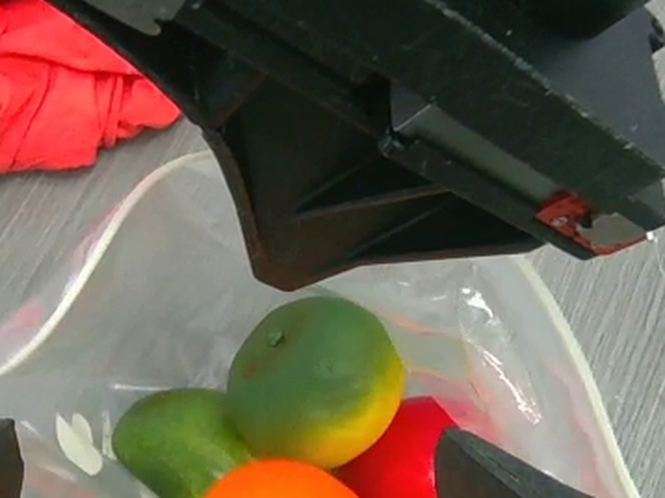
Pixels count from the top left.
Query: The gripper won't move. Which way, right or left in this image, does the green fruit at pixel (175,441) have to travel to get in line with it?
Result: right
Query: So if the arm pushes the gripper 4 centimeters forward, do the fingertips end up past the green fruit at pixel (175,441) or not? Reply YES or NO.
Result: NO.
